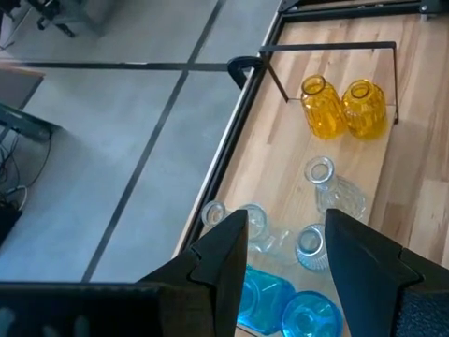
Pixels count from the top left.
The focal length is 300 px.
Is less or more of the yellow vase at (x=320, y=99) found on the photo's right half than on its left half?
More
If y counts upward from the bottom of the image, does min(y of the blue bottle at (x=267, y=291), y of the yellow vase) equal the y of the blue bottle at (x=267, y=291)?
Yes
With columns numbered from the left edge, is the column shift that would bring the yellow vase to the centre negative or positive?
Negative
